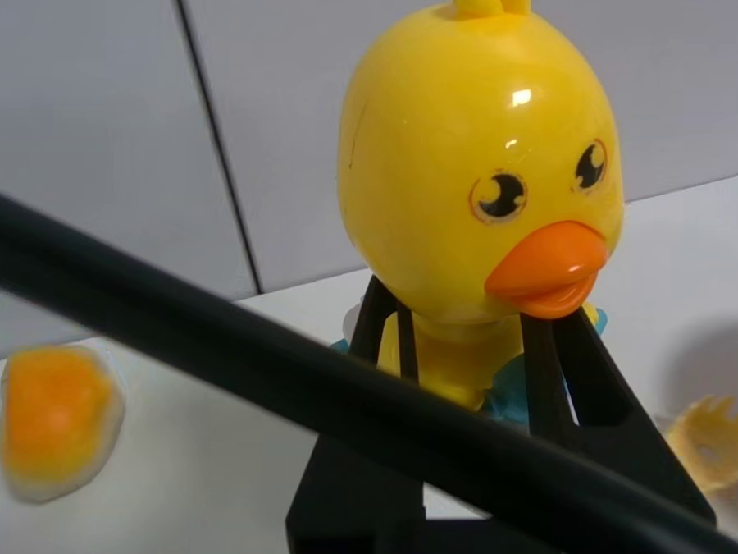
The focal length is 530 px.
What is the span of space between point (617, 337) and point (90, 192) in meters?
0.289

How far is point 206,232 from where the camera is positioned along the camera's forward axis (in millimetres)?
300

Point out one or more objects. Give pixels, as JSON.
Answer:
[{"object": "duck", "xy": [470, 147]}]

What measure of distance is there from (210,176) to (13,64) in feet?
0.289

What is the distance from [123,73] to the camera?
0.233 m

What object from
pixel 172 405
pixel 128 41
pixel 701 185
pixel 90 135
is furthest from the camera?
pixel 701 185

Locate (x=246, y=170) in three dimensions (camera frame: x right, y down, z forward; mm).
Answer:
(-62, -55, 280)

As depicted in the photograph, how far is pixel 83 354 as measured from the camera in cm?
25.1

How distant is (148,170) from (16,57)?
0.214 ft

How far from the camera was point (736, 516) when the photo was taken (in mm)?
221

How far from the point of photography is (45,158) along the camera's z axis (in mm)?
247

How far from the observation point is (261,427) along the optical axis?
0.272 m

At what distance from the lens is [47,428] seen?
8.87 inches

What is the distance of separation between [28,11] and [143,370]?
17.8cm

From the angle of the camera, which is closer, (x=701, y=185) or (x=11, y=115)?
(x=11, y=115)

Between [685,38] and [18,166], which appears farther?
[685,38]

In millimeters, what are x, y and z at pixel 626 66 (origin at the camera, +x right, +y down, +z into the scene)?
(154, -126, 303)

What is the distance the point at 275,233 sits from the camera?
315 mm
